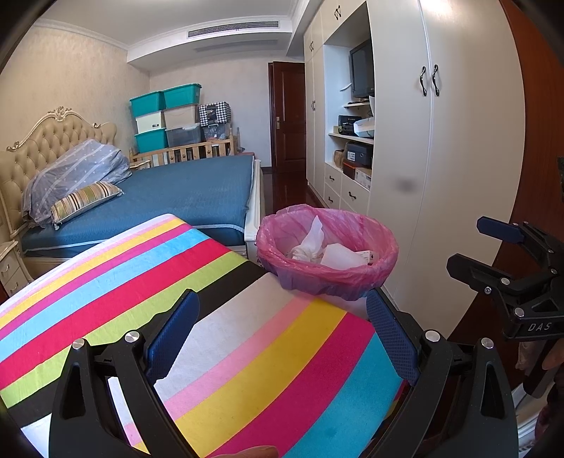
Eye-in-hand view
Question: Between the striped tablecloth at x=219, y=338 and pixel x=281, y=109, what's the distance?
Answer: around 384.3 centimeters

Question: How far does the camera sit from the striped tablecloth at x=219, y=338?
Answer: around 21.1 centimeters

Question: Is it pixel x=430, y=76 or pixel x=281, y=109 that's farther from the camera?
Answer: pixel x=281, y=109

